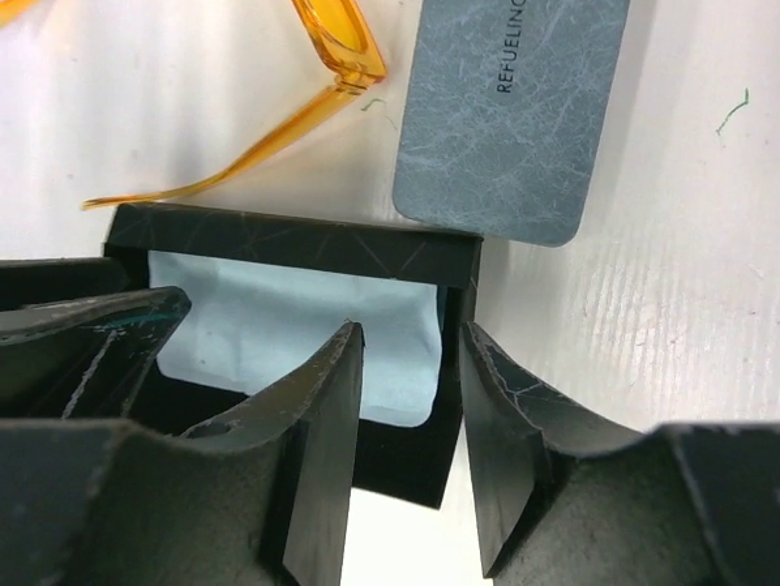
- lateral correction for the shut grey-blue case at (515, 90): right
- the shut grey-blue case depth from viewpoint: 16.4 cm
